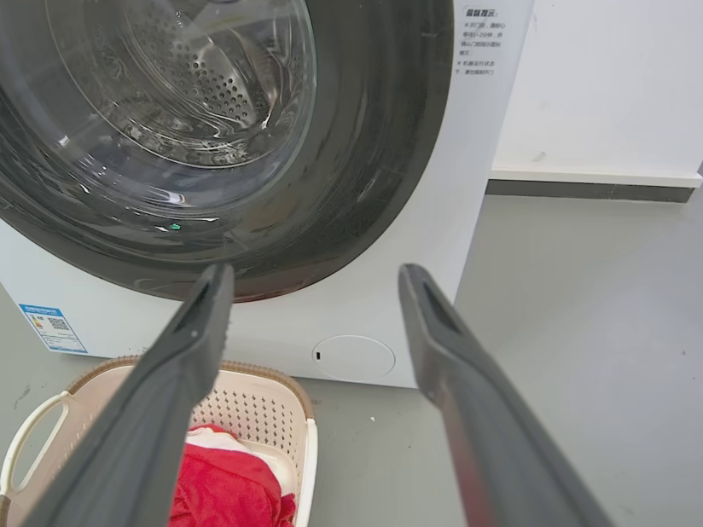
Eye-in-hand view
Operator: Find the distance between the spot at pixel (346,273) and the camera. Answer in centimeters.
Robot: 49.8
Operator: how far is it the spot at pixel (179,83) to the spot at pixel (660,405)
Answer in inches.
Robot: 31.5
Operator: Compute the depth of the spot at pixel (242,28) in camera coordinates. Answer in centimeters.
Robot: 36.8
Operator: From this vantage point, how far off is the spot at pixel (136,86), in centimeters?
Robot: 41.4
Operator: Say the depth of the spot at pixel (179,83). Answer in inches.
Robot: 16.2
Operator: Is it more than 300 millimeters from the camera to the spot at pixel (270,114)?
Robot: yes
